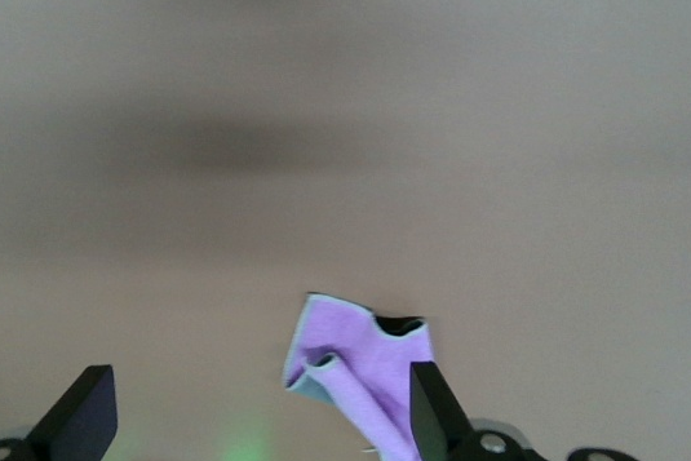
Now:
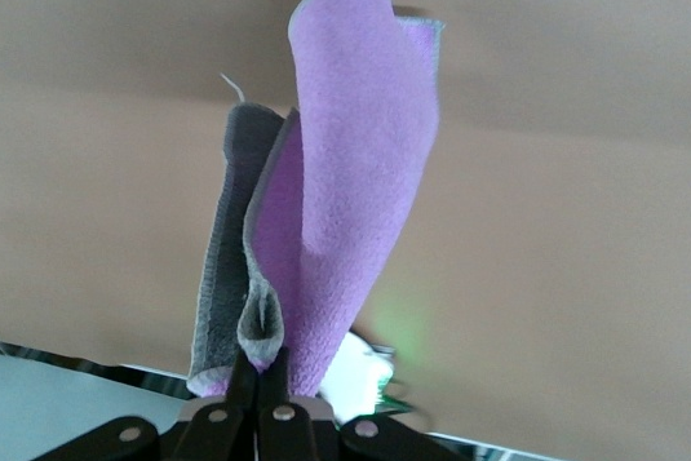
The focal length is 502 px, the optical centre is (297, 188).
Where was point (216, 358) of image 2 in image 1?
moved
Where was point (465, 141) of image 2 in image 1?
[237, 293]
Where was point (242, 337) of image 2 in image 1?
moved
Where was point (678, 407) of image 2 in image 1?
out of view
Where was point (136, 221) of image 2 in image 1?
out of view
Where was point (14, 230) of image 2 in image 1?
out of view
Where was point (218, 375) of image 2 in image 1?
moved
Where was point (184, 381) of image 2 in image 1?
out of view
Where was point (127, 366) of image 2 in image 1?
out of view
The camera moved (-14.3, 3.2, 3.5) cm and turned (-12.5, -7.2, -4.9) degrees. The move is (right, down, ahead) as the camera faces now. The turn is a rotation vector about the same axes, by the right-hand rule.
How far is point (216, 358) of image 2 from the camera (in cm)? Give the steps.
Same point in image 1: it moved, so can't triangulate
Depth ≈ 16.3 cm
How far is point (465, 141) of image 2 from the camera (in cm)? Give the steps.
Same point in image 1: (237, 293)
Lens distortion: small
Corrected for the turn = (237, 293) rotated by (12.5, 7.2, 4.9) degrees = (297, 179)
Disparity in x = 297 - 465 = -168 px
Pixels from centre = 297 - 297 = 0 px
Depth = (focal length * move right - pixels from centre * move ahead) / disparity = (502 * (-14.3) - 0 * 3.5) / (-168) = (-7178.6 - 0) / (-168) = -7178.6 / (-168) = 42.7 cm
